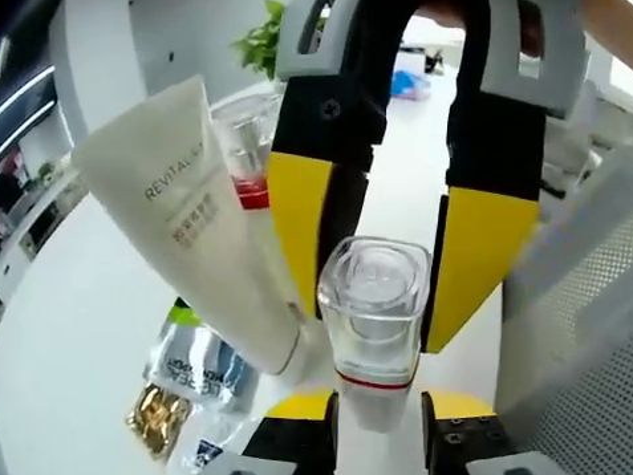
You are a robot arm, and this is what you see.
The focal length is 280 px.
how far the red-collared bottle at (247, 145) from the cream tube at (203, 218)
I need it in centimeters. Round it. roughly 4 cm
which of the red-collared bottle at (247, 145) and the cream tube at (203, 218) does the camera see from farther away That would be the red-collared bottle.
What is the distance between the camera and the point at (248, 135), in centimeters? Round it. 12 cm.
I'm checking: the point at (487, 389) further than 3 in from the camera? Yes
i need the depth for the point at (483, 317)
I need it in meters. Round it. I'd say 0.18 m.
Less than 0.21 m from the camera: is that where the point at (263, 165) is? Yes
